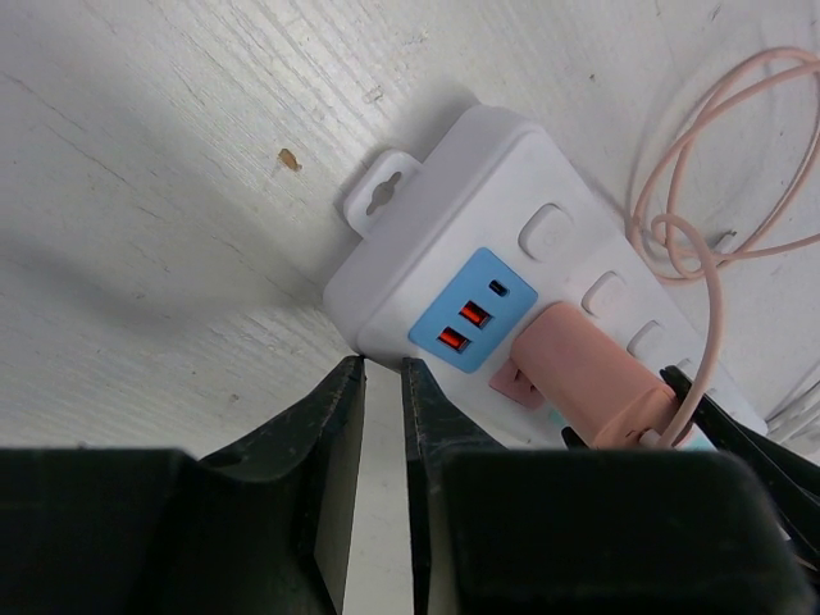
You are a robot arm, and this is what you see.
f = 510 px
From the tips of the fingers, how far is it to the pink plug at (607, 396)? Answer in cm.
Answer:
6.4cm.
